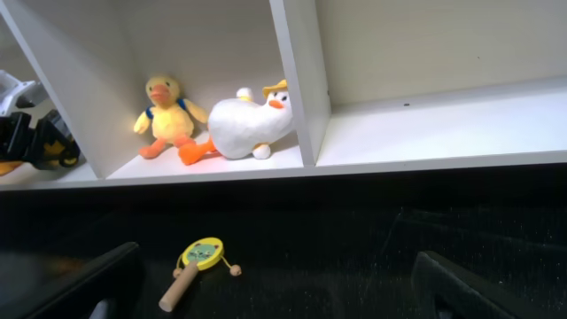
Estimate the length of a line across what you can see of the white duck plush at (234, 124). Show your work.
Real size ≈ 7.4 cm
Opposite edges: (229, 99), (241, 157)
Size in the image = √((241 - 229)² + (157 - 99)²) = 59 px
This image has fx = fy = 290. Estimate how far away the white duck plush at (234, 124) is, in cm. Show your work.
Distance from the camera = focal length × real size / size in the image = 290 × 7.4 / 59 = 36.4 cm
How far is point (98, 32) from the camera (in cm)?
42.4
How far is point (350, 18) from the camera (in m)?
0.413
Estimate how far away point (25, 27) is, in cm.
33.6
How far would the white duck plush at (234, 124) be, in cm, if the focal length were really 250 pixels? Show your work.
Distance from the camera = focal length × real size / size in the image = 250 × 7.4 / 59 = 31.4 cm
